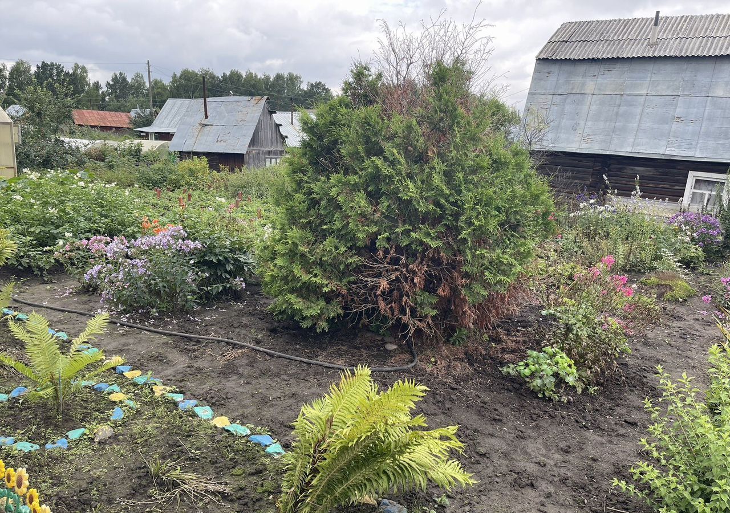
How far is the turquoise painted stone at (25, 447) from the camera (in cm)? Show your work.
Edges: (12, 446), (39, 446)
True size ≈ 15.0 cm
Size in pixels = 39 − 12 = 27 px
Focal length ≈ 470 px
Distance = focal length × true size / size in pixels = 470 × 15.0 / 27 = 261.1 cm
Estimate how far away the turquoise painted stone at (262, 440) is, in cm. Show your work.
Edges: (248, 440), (273, 439)
True size ≈ 14.7 cm
Size in pixels = √((273 − 248)² + (440 − 439)²) = 25 px
Distance = focal length × true size / size in pixels = 470 × 14.7 / 25 = 276.4 cm
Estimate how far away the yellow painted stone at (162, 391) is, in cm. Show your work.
Edges: (152, 389), (173, 389)
True size ≈ 14.8 cm
Size in pixels = 173 − 152 = 21 px
Distance = focal length × true size / size in pixels = 470 × 14.8 / 21 = 331.2 cm
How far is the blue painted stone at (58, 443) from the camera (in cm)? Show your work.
Edges: (45, 445), (68, 444)
True size ≈ 12.9 cm
Size in pixels = √((68 − 45)² + (445 − 444)²) = 23 px
Distance = focal length × true size / size in pixels = 470 × 12.9 / 23 = 263.6 cm
